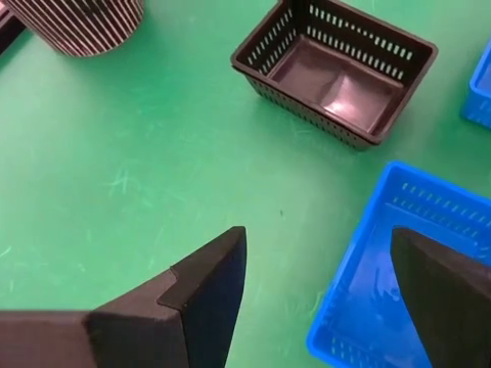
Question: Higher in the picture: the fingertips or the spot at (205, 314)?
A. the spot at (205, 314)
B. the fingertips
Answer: B

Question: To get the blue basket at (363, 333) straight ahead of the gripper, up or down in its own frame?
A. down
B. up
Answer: A

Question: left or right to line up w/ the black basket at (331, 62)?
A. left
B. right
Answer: B

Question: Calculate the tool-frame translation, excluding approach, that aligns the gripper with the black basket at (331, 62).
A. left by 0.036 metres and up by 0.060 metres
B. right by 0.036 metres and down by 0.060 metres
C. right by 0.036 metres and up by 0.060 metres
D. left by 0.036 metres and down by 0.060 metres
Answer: C

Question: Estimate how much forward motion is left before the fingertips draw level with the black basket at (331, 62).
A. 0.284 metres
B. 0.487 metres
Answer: A

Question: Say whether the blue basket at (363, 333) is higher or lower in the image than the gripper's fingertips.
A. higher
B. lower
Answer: B

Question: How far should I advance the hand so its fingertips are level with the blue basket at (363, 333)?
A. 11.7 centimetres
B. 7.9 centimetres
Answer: A

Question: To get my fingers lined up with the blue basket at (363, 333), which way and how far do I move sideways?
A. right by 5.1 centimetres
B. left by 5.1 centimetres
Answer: A

